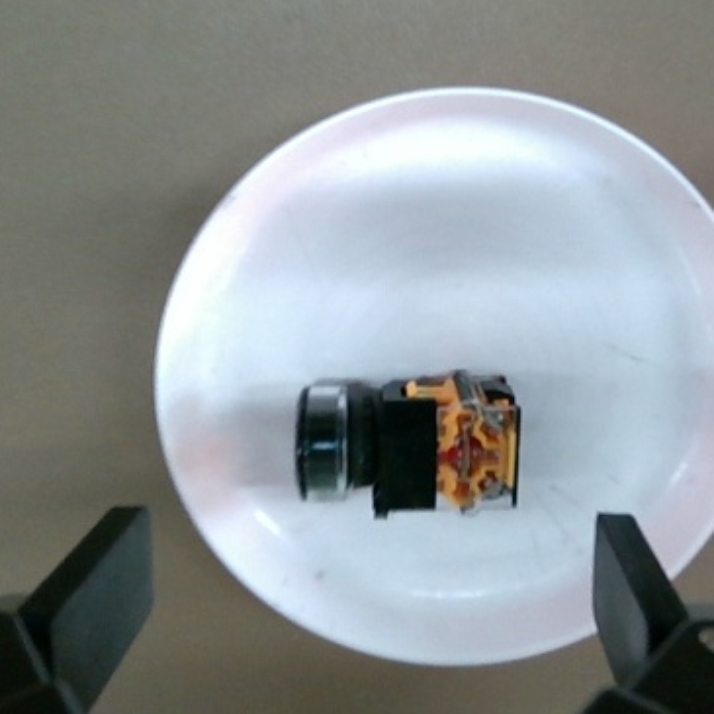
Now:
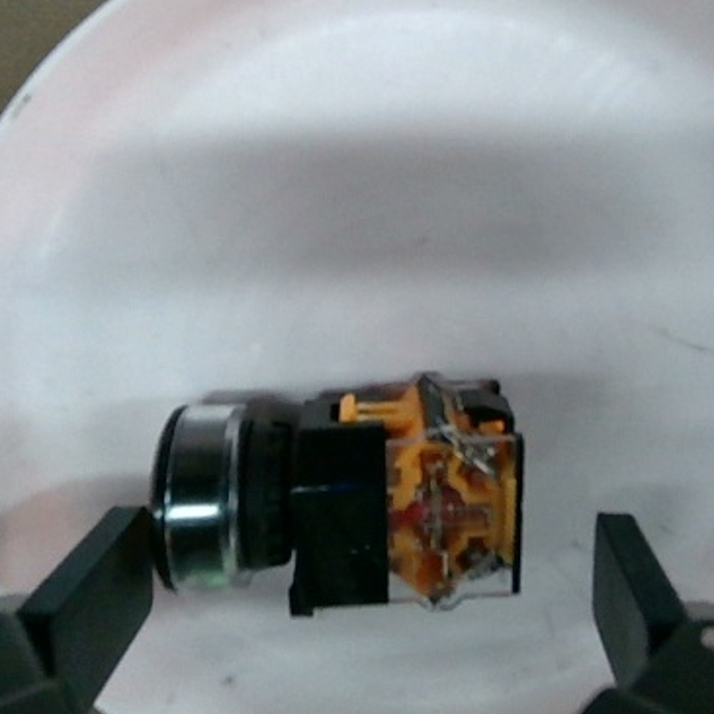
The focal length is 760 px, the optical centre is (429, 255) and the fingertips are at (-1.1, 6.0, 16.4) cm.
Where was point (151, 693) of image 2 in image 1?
[272, 575]
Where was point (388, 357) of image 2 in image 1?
[434, 358]
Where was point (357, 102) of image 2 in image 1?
[421, 197]
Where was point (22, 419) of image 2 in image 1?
[199, 393]
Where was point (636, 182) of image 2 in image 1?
[594, 251]
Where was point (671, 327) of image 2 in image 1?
[617, 344]
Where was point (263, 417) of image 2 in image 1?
[358, 393]
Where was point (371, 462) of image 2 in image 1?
[427, 423]
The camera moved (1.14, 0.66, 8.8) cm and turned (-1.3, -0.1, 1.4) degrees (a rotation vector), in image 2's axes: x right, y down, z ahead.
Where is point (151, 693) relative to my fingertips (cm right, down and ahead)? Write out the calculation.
Match in image 1: (272, 575)
Lens distortion: small
Without the rotation = (272, 575) rotated by (1.3, 0.1, -1.4) degrees = (282, 558)
Shift in y = 558 - 693 = -135 px
Pixels from centre = 558 - 255 = 303 px
Depth = (focal length × move down - pixels from centre × move ahead) / shift = (760 × 0.66 - 303 × 8.8) / (-135) = (501.6 - 2666.4) / (-135) = -2164.8 / (-135) = 16.0 cm
Right of the camera ≈ -6.0 cm
Down from the camera ≈ 9.3 cm
Offset = (right, down, depth) - fingertips = (-6.0, 9.3, 16.0) - (-1.1, 6.0, 16.4) = (-4.9, 3.3, -0.4) cm
Would the fingertips close on that exact spot? no
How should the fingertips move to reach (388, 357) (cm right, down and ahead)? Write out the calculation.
Match in image 1: (434, 358)
Lens distortion: small
Without the rotation = (434, 358) rotated by (1.3, 0.1, -1.4) degrees = (438, 340)
Shift in x = 438 - 388 = 50 px
Pixels from centre = 438 - 429 = 9 px
Depth = (focal length × move right - pixels from centre × move ahead) / shift = (760 × 1.14 - 9 × 8.8) / 50 = (866.4 - 79.2) / 50 = 787.2 / 50 = 15.7 cm
Right of the camera = (x - centre x) × depth / focal length = (388 - 429) × 15.7 / 760 = -0.8 cm
Down from the camera = (y - centre y) × depth / focal length = (357 - 255) × 15.7 / 760 = 2.1 cm
Offset = (right, down, depth) - fingertips = (-0.8, 2.1, 15.7) - (-1.1, 6.0, 16.4) = (0.3, -3.9, -0.7) cm
Would the fingertips close on that exact spot? no
